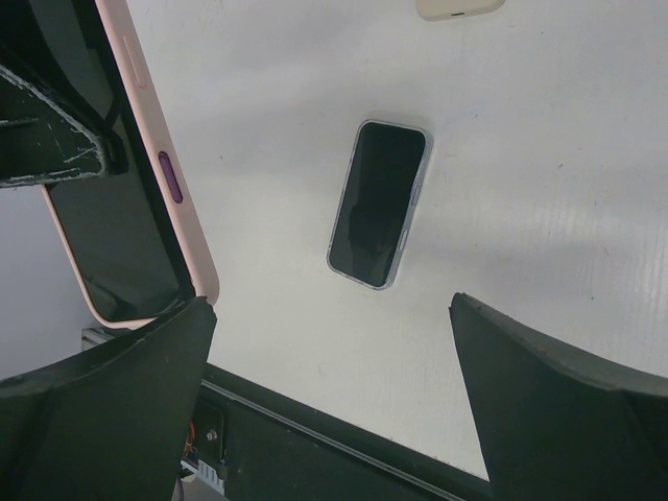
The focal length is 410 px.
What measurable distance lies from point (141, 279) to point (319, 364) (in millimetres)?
297

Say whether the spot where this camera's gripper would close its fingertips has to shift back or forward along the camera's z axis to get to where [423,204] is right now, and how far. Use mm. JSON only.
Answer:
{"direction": "forward", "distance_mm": 210}

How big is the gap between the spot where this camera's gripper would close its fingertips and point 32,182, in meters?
0.127

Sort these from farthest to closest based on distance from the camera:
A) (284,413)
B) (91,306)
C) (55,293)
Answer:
(55,293) > (284,413) > (91,306)

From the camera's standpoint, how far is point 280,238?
0.457 meters

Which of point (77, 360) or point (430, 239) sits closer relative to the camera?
point (77, 360)

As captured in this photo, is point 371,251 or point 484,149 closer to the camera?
point 484,149

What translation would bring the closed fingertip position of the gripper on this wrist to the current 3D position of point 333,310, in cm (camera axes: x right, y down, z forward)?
(0.0, 3.8, 26.9)

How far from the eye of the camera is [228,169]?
503mm

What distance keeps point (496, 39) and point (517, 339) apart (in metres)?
0.303

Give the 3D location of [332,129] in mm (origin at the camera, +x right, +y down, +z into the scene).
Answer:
(-3, -127, 411)

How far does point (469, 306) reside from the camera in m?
0.131

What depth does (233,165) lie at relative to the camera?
1.632 feet

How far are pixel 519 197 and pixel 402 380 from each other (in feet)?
0.624

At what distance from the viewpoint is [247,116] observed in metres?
0.480

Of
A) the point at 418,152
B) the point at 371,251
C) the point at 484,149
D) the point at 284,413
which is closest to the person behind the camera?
the point at 484,149

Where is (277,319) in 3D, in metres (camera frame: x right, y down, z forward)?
(-0.066, 0.073, 0.465)

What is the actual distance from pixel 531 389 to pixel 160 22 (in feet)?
2.241

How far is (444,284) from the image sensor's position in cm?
35.1

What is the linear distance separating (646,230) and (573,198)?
1.93 inches

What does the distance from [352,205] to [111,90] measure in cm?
26.9

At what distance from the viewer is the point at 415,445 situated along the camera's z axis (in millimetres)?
371

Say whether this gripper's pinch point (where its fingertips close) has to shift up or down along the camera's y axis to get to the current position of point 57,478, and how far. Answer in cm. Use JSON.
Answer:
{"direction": "down", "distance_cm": 2.0}

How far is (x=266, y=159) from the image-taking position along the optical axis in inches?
18.27

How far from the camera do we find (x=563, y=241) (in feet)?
0.978

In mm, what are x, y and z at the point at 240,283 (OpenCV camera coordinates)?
(-116, 33, 498)

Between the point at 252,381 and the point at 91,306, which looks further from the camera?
the point at 252,381
